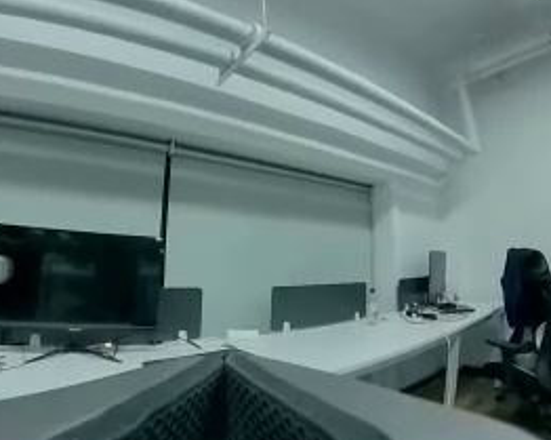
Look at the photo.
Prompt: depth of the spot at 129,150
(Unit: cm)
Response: Approximately 157.4 cm.

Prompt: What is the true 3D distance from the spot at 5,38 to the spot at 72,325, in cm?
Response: It comes to 125.5 cm.

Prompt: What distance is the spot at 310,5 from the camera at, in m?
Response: Roughly 2.245 m from the viewpoint.

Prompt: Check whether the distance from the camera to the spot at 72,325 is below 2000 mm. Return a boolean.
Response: true

